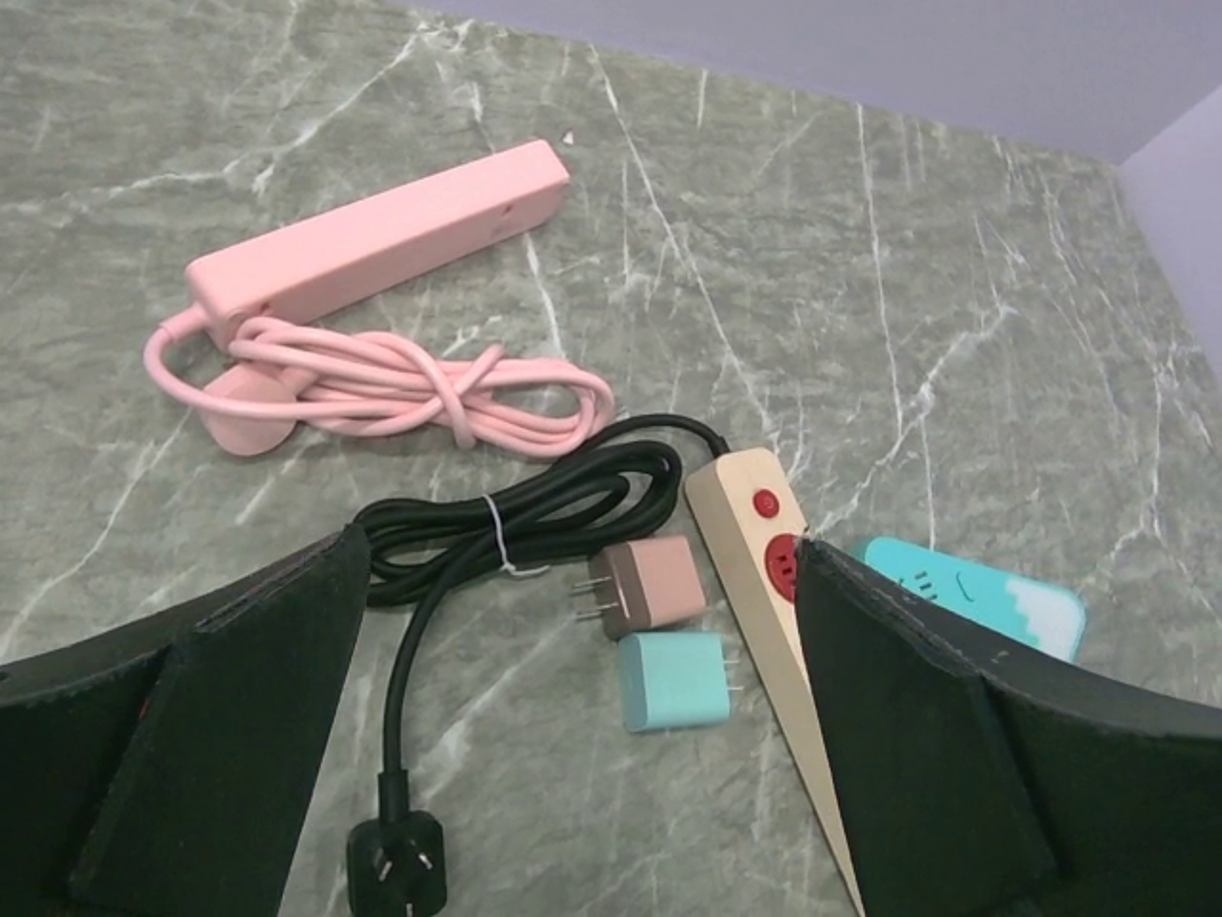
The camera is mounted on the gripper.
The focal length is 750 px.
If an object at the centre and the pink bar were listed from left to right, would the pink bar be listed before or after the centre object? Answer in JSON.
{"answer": "before"}

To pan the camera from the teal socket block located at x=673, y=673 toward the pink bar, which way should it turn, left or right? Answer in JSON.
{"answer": "left"}

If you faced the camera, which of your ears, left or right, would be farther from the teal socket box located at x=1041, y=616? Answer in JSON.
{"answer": "right"}

